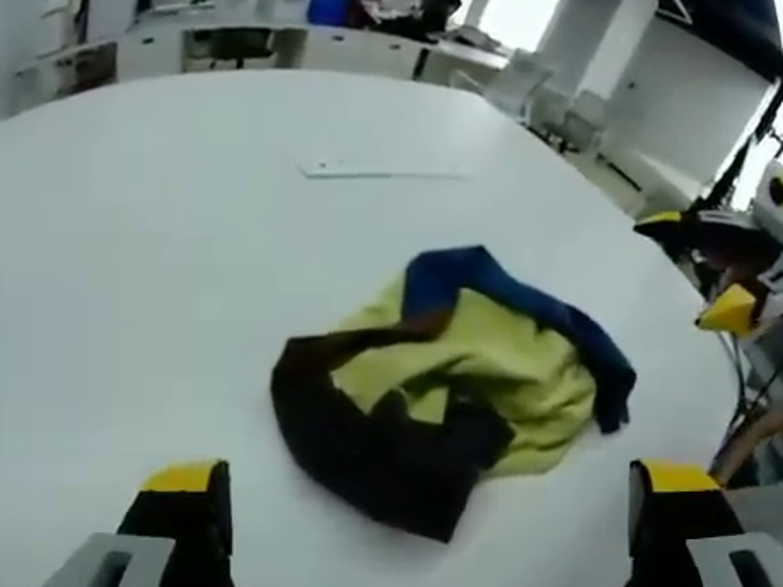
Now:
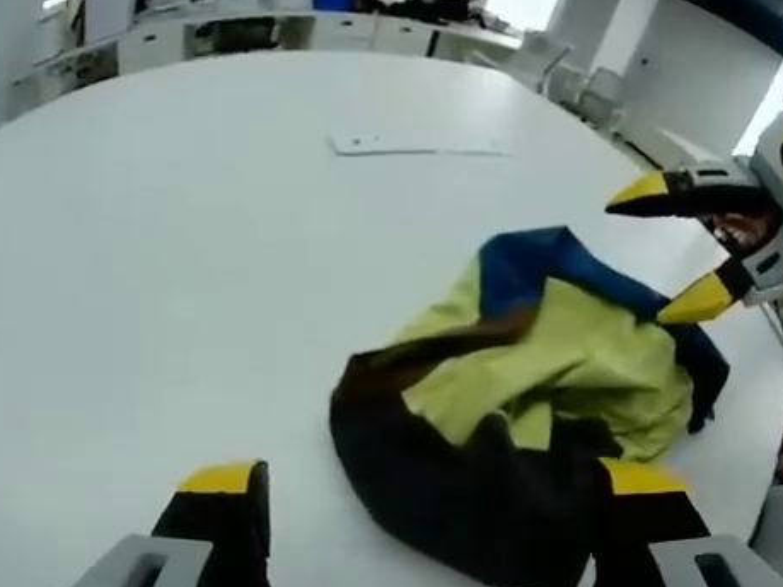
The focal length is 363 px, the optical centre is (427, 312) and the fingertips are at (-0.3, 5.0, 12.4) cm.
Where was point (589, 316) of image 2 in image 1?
[495, 321]
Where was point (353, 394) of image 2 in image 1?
[289, 369]
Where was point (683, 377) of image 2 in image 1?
[579, 377]
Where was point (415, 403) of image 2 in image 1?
[339, 381]
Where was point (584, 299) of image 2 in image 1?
[492, 307]
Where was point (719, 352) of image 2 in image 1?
[624, 358]
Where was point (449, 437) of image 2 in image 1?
[362, 408]
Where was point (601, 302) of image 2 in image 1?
[506, 310]
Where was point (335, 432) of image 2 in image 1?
[274, 398]
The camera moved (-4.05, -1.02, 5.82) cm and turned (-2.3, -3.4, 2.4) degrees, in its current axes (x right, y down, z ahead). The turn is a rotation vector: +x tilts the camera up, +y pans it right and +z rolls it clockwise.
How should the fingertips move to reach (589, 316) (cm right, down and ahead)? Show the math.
In image 1: (495, 321)
Lens distortion: too large to triangulate
Estimated depth: about 23.7 cm
Right of the camera: about 11.4 cm
Down from the camera: about 0.3 cm
From the fingertips = (right, down, depth) - fingertips = (11.4, 0.3, 23.7) - (-0.3, 5.0, 12.4) = (11.7, -4.7, 11.3) cm
Is that point where the fingertips would close? no
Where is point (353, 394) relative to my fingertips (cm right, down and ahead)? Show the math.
In image 1: (289, 369)
Lens distortion: too large to triangulate
Estimated depth: about 18.1 cm
Right of the camera: about -3.9 cm
Down from the camera: about 4.2 cm
From the fingertips = (right, down, depth) - fingertips = (-3.9, 4.2, 18.1) - (-0.3, 5.0, 12.4) = (-3.6, -0.8, 5.7) cm
Is that point where the fingertips would close? no
